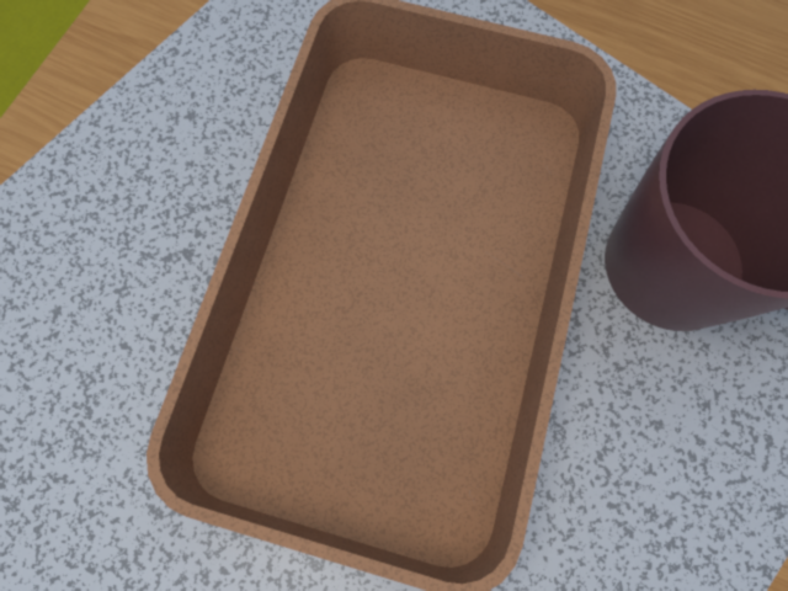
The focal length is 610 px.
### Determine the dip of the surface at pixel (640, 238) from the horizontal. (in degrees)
85

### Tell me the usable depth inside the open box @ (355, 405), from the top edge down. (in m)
0.04

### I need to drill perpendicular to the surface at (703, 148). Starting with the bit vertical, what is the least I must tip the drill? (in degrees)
85

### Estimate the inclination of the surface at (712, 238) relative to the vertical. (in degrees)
90

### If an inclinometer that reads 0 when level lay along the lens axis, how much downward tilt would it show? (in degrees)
74

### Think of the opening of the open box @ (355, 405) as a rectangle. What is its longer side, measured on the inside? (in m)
0.22

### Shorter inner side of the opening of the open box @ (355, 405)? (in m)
0.13

